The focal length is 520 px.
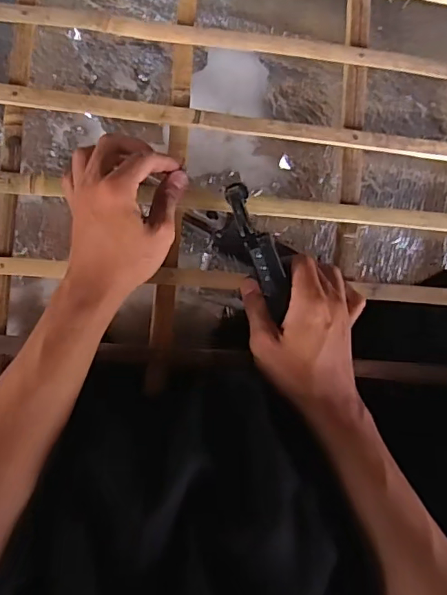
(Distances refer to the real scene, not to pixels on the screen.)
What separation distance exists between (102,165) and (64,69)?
0.17m

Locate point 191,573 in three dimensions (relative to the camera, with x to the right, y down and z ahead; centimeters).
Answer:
(-2.2, 17.0, 33.2)

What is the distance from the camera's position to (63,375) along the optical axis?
0.36m

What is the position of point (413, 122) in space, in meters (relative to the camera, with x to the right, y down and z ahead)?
(0.197, -0.186, 0.552)

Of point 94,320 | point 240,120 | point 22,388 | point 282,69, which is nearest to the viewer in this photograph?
point 22,388

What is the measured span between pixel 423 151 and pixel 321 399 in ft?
0.89

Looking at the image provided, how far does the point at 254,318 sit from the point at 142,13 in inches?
13.73

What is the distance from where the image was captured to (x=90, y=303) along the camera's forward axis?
1.262 ft

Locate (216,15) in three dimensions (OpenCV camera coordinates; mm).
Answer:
(-8, -313, 551)

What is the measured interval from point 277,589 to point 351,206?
331 mm

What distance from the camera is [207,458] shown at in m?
0.37

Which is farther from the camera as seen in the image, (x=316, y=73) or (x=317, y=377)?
(x=316, y=73)

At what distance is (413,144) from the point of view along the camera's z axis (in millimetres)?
517

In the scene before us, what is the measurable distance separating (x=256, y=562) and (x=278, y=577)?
1.6cm

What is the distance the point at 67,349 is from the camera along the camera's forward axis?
366 millimetres

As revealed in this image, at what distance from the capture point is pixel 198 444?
0.38 metres

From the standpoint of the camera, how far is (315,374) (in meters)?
0.42

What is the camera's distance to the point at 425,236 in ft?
1.80

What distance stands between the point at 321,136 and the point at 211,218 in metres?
0.13

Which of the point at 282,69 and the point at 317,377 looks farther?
the point at 282,69

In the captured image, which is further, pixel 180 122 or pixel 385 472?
pixel 180 122

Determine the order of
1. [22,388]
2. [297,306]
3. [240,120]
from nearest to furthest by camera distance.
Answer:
[22,388] < [297,306] < [240,120]

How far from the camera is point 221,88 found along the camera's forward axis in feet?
1.73
